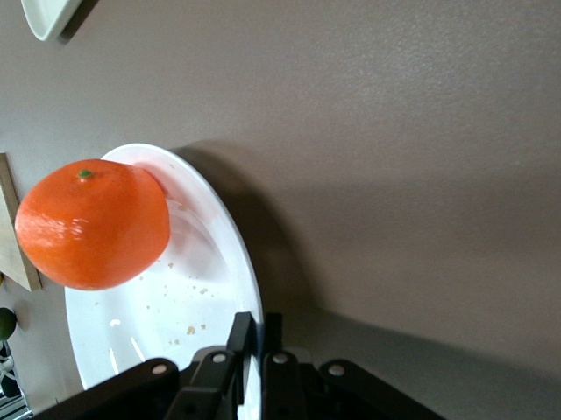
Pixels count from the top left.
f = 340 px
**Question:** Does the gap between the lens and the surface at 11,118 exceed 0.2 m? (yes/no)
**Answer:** yes

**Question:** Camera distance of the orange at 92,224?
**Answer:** Somewhere near 15.2 cm.

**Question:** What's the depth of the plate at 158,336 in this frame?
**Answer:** Depth: 24.1 cm.

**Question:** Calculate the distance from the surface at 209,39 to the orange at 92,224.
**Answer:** 11.2 cm

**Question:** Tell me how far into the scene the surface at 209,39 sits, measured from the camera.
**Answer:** Estimated at 18.0 cm.

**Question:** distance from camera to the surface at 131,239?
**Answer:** 16.5 cm.

